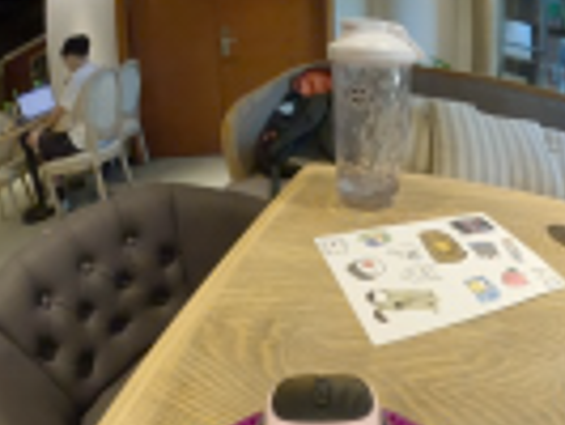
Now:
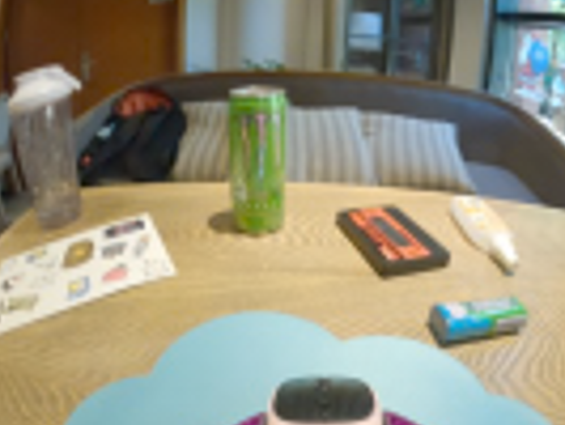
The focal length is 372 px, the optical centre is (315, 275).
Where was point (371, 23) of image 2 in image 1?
[522, 32]
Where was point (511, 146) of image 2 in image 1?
out of view
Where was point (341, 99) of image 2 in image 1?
[525, 110]
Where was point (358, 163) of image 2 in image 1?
[553, 178]
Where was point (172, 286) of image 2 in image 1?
out of view
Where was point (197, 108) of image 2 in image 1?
hidden
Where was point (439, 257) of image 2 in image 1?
out of view
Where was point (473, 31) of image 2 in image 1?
out of view
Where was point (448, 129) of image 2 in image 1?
out of view
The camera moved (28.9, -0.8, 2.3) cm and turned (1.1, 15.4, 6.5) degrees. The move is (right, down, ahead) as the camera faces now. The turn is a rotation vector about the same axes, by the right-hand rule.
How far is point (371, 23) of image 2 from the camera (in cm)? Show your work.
In image 1: (522, 32)
Lens distortion: too large to triangulate
Depth: about 201.9 cm
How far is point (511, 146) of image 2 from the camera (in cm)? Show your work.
In image 1: out of view, so can't triangulate
Depth: about 123.2 cm
